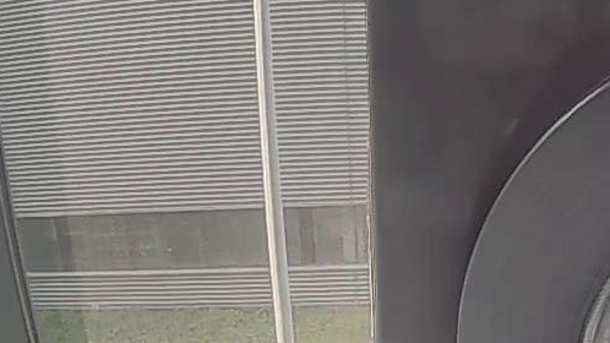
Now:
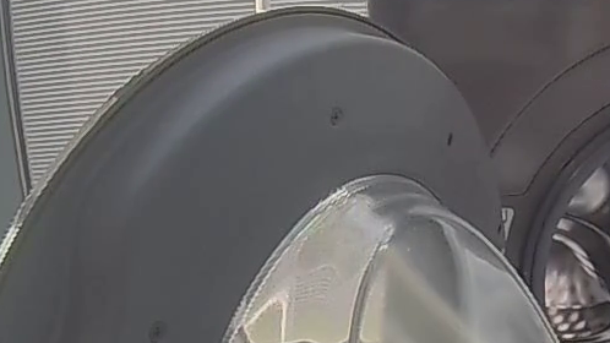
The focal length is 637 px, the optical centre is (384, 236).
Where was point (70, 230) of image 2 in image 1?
moved
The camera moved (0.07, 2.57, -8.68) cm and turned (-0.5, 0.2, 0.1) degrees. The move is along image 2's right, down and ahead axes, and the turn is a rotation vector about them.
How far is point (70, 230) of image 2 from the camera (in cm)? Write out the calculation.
In image 1: it moved, so can't triangulate
Estimated depth ≈ 18.9 cm
